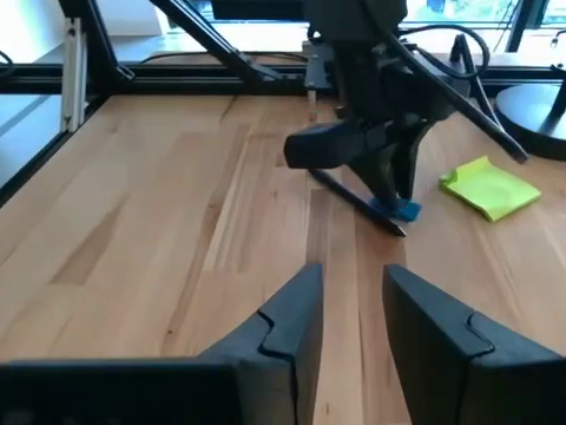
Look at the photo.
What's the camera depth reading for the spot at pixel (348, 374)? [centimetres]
25.4 cm.
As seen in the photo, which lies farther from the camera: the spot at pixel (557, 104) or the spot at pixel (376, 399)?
The spot at pixel (557, 104).
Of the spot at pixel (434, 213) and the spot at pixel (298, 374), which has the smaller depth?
The spot at pixel (298, 374).
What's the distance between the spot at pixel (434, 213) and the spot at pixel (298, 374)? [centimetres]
33.8 cm.
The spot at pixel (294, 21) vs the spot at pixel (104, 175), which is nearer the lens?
The spot at pixel (104, 175).
